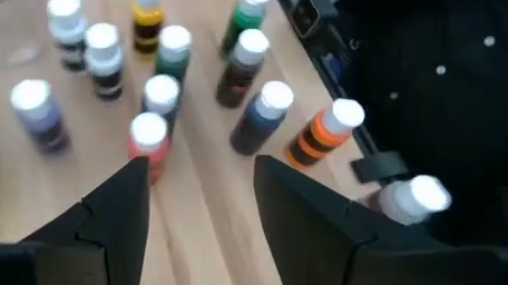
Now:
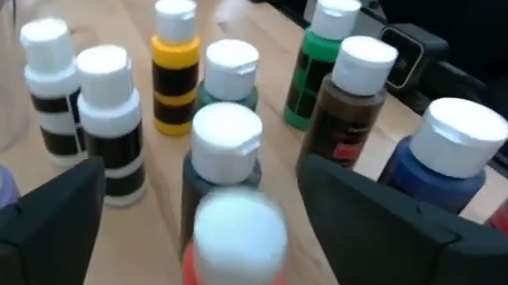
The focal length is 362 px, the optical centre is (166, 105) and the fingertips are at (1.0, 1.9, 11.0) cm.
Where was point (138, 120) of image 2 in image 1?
[120, 65]
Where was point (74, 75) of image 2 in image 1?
[80, 32]
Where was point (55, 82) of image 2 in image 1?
[69, 37]
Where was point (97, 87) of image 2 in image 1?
[97, 51]
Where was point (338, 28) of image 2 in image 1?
[254, 10]
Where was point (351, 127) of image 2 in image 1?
[241, 79]
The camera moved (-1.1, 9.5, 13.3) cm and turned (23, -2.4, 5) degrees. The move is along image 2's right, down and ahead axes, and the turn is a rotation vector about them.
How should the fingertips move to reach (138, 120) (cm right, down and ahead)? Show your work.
Same point in image 1: (120, 65)
Lens distortion: small
Without the rotation = (120, 65) rotated by (-23, 2.4, -5) degrees = (137, 217)
Disparity in y = 217 - 120 = 97 px
Pixels from centre = 217 - 105 = 112 px
Depth = (focal length * move down - pixels from centre * move ahead) / disparity = (362 * 9.5 - 112 * 13.3) / 97 = (3439 - 1489.6) / 97 = 1949.4 / 97 = 20.1 cm
Right of the camera = (x - centre x) * depth / focal length = (138 - 166) * 20.1 / 362 = -1.6 cm
Down from the camera = (y - centre y) * depth / focal length = (120 - 105) * 20.1 / 362 = 0.8 cm
Offset = (right, down, depth) - fingertips = (-1.6, 0.8, 20.1) - (1.0, 1.9, 11.0) = (-2.6, -1.1, 9.1) cm
Between the fingers? no
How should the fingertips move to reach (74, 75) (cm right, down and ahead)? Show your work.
Same point in image 1: (80, 32)
Lens distortion: small
Without the rotation = (80, 32) rotated by (-23, 2.4, -5) degrees = (96, 186)
Disparity in y = 186 - 75 = 111 px
Pixels from centre = 186 - 105 = 81 px
Depth = (focal length * move down - pixels from centre * move ahead) / disparity = (362 * 9.5 - 81 * 13.3) / 111 = (3439 - 1077.3) / 111 = 2361.7 / 111 = 21.3 cm
Right of the camera = (x - centre x) * depth / focal length = (74 - 166) * 21.3 / 362 = -5.4 cm
Down from the camera = (y - centre y) * depth / focal length = (75 - 105) * 21.3 / 362 = -1.8 cm
Offset = (right, down, depth) - fingertips = (-5.4, -1.8, 21.3) - (1.0, 1.9, 11.0) = (-6.4, -3.7, 10.3) cm
Between the fingers? no
